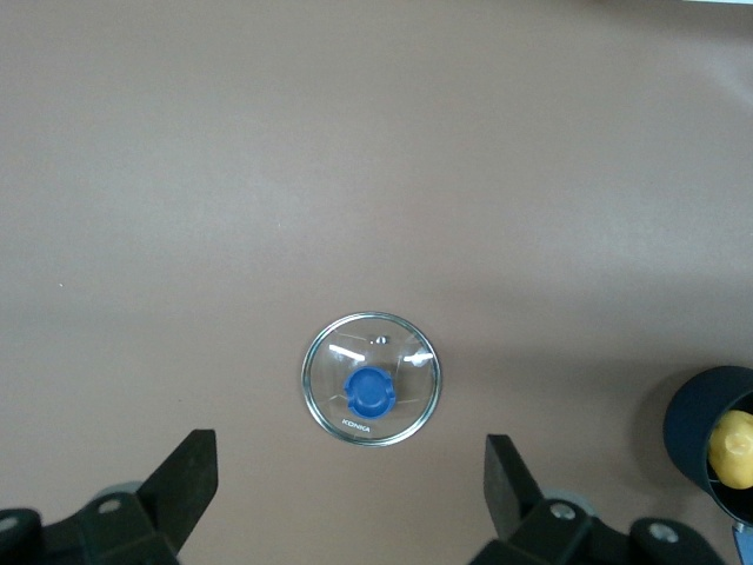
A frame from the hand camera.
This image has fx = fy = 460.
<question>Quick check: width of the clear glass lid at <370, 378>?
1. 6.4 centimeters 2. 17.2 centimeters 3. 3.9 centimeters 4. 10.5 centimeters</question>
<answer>2</answer>
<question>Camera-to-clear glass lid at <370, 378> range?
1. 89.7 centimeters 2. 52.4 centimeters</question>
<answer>2</answer>
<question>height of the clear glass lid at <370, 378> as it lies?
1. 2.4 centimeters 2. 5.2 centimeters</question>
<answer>2</answer>
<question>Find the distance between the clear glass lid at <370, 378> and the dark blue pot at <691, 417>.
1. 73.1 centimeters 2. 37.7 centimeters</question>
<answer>2</answer>
